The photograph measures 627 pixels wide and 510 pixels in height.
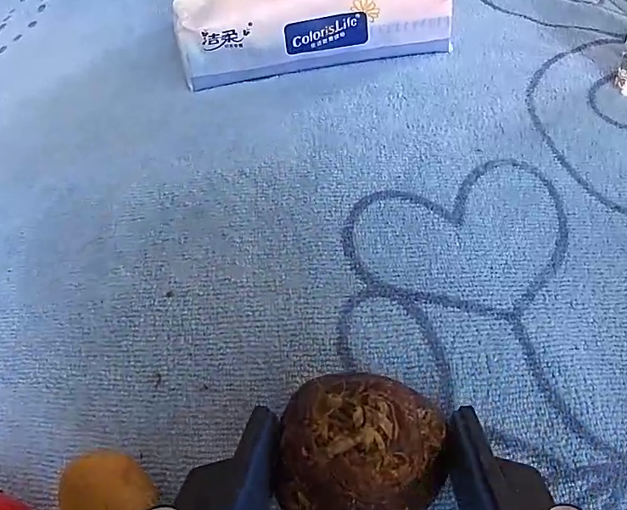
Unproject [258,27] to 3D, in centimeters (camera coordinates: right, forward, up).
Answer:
(-2.5, 20.9, 9.7)

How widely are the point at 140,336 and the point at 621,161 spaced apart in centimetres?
18.3

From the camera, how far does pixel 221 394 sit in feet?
0.45

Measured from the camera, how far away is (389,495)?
0.319 feet

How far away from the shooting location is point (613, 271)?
0.478ft

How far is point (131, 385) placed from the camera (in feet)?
0.46

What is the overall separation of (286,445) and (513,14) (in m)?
0.27

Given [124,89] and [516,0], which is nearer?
[124,89]

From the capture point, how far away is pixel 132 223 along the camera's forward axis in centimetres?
17.8

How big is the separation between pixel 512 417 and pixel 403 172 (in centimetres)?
9.3

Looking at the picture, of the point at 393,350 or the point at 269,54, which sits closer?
the point at 393,350

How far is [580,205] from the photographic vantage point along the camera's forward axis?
6.43 inches

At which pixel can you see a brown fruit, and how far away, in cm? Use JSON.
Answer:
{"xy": [361, 466], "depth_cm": 9.9}

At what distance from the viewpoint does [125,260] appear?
16.8 cm

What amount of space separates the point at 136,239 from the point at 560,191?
0.15m

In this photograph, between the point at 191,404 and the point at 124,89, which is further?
the point at 124,89

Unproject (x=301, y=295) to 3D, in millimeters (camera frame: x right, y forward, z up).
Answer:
(-3, 152, -12)

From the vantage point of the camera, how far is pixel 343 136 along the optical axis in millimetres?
194
